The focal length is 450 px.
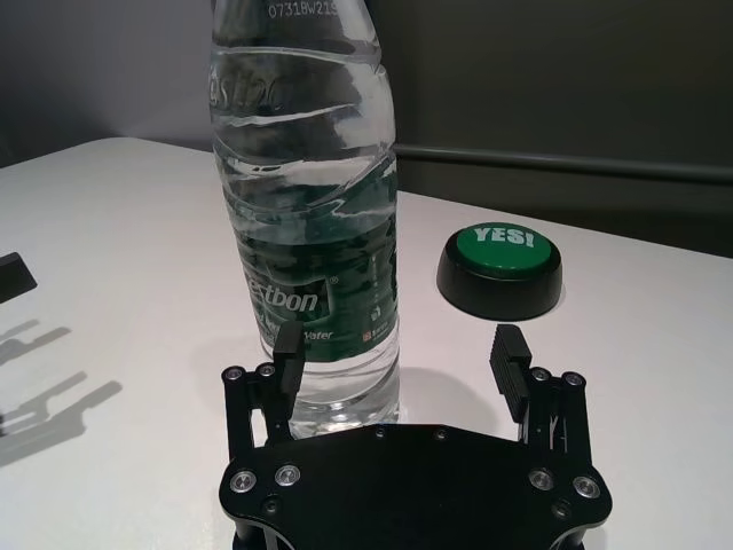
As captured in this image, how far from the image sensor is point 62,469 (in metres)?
0.231

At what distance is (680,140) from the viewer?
65.9cm

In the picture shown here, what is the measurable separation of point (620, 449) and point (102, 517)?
24.5 centimetres

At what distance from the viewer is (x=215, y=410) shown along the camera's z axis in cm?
25.8

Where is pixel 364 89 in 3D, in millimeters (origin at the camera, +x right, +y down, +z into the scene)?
(-1, -56, 134)

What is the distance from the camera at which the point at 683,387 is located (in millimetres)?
243

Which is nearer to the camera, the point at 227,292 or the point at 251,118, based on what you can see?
the point at 251,118

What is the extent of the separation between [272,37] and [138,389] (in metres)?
0.237

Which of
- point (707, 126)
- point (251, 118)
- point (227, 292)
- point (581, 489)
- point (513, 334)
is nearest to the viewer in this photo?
point (581, 489)

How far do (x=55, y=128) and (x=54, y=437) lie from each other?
74.8 centimetres

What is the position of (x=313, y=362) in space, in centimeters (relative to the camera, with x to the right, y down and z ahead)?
(-2.2, 3.5, 18.7)

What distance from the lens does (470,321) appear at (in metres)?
0.307

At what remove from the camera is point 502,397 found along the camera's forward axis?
24.9 cm

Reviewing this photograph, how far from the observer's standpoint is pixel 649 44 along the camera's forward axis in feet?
2.035

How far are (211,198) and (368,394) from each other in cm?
40.4

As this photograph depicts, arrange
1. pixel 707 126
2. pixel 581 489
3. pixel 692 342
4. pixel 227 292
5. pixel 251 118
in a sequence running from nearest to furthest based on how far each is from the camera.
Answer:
pixel 581 489 < pixel 251 118 < pixel 692 342 < pixel 227 292 < pixel 707 126

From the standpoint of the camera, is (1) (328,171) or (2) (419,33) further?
(2) (419,33)

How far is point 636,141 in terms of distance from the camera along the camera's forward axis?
0.684 metres

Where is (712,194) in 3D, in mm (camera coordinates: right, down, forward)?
(520, -125, 672)

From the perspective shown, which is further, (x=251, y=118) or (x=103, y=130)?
(x=103, y=130)

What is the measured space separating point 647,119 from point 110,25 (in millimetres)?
798

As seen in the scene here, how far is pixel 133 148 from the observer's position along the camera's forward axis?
0.758 m
